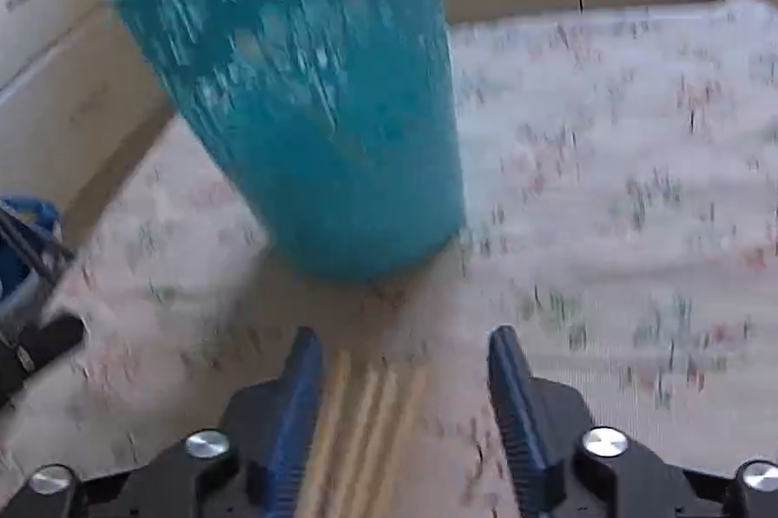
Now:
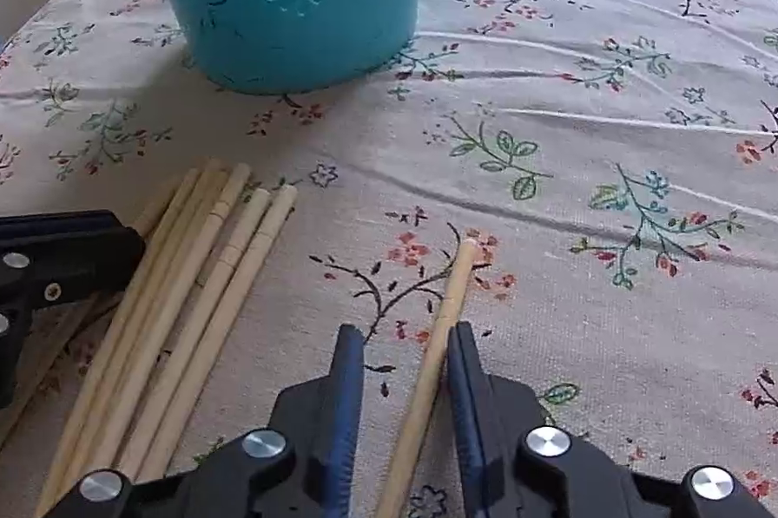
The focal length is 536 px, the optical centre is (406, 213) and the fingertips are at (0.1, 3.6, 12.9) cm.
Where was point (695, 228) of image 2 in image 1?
[717, 340]
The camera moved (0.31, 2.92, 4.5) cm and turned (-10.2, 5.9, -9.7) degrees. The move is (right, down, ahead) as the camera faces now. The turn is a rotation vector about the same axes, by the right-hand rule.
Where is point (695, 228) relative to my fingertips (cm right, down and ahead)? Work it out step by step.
In image 1: (717, 340)
Lens distortion: too large to triangulate
Estimated depth ≈ 14.8 cm
Right of the camera ≈ 8.9 cm
Down from the camera ≈ 0.5 cm
From the fingertips = (right, down, depth) − fingertips = (8.9, 0.5, 14.8) − (0.1, 3.6, 12.9) = (8.8, -3.1, 1.9) cm
Would the fingertips close on that exact spot? no
